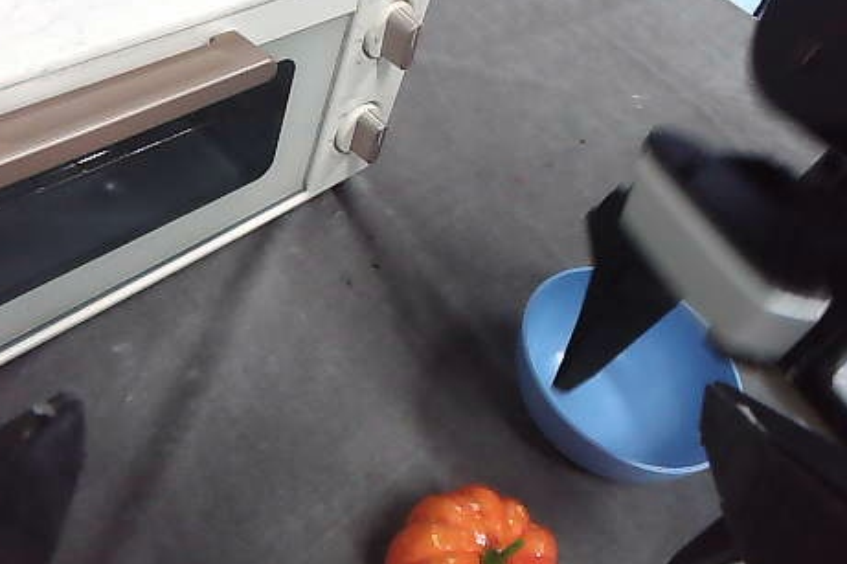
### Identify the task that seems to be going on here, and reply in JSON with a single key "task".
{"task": "handling a bowl on a tabletop with a robot gripper"}

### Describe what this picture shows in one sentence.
Black gripper parts reach over a dark grey surface with a blue bowl, an orange pumpkin-like vegetable with a green stem, and a white toaster oven with a brownish handle and knobs.

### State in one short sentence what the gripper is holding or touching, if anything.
A black finger reaches into the blue bowl and may be touching it, but a firm grip isn't clear.

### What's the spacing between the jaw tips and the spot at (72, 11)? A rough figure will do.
approximately 0.26 m

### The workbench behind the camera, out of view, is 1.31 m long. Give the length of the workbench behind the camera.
1.31 m

